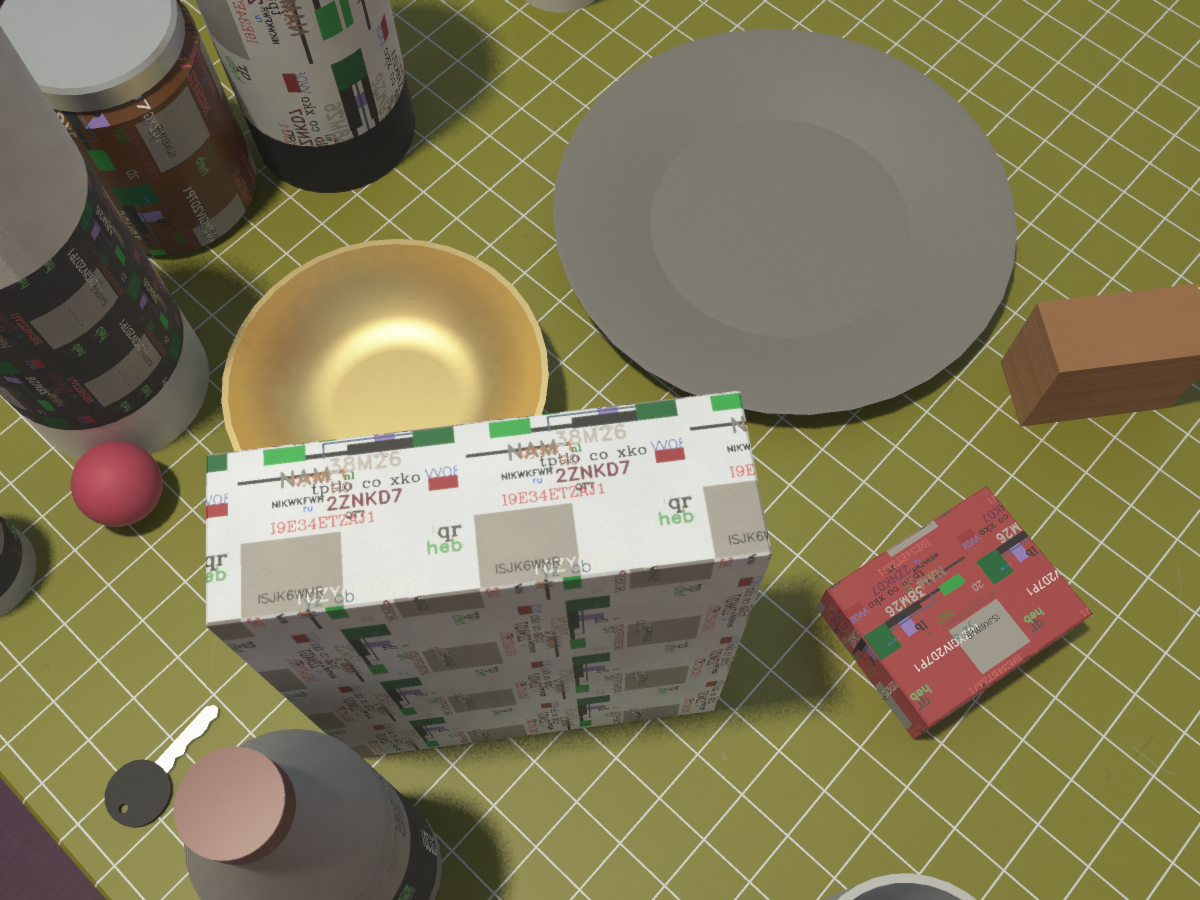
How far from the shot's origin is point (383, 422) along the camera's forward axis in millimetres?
594

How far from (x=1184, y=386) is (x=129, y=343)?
484mm

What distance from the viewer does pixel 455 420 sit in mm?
594

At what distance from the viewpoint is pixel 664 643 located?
42.0cm

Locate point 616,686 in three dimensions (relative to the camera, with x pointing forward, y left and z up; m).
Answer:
(0.471, -0.006, -0.092)

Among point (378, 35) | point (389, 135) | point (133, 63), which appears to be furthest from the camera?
point (389, 135)

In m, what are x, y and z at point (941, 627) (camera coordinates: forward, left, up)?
(0.524, -0.148, -0.077)

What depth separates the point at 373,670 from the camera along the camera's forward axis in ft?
1.32

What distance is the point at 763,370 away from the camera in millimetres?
595

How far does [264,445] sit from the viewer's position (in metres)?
0.57

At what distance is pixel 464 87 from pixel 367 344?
0.17 metres

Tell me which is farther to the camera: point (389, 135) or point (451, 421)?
point (389, 135)

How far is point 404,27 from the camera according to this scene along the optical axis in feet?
2.30

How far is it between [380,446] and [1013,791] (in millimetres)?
330

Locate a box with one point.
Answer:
(492, 571)

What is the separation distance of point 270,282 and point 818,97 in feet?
1.03

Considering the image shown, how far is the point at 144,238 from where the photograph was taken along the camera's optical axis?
2.030 ft

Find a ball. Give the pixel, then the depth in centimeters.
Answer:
(116,483), 54.6 centimeters

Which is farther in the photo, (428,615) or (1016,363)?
(1016,363)
